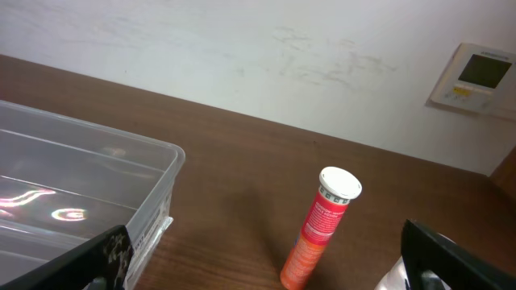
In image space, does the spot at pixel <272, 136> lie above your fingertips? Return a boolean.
True.

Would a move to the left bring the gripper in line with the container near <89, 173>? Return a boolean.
true

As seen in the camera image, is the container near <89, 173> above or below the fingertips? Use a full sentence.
The container near <89, 173> appears above the fingertips in the camera image.

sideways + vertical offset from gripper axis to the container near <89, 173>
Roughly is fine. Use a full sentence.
Aligning the claw with the container near <89, 173> in the gripper frame takes 0.19 m left and 0.08 m down.

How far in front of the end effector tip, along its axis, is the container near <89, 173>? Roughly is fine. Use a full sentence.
Along where the gripper points, the separation between its tips and the container near <89, 173> is 0.18 m.

